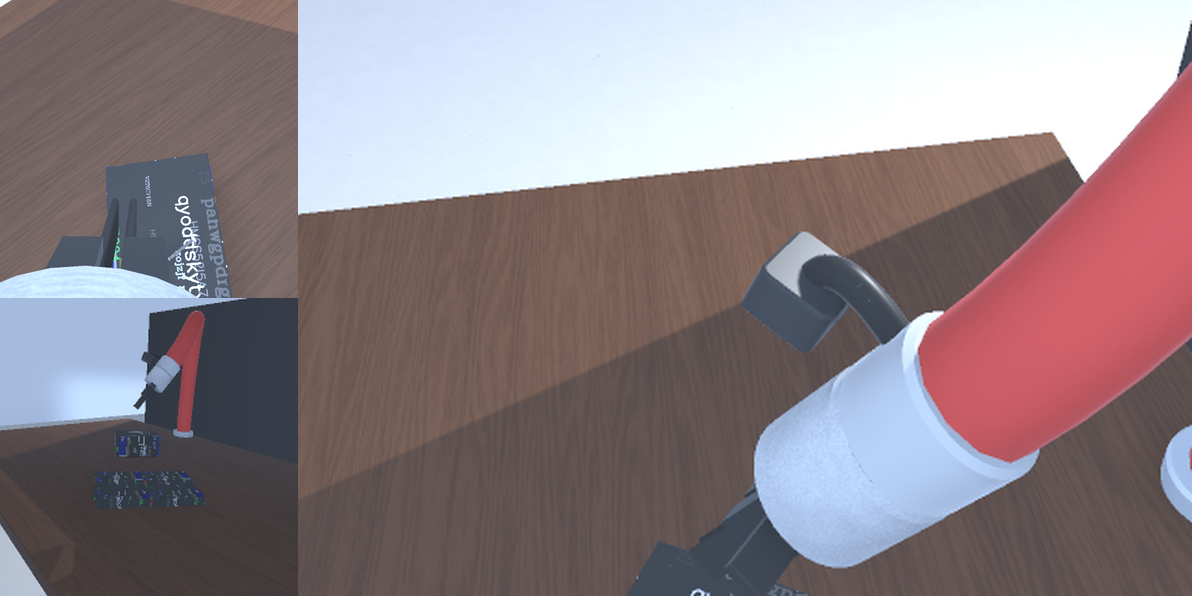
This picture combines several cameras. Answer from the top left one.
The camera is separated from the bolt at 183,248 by 219 millimeters.
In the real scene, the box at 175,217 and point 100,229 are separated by 110 millimeters, point to point.
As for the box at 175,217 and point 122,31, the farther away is point 122,31.
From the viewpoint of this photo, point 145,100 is 364 millimeters away.
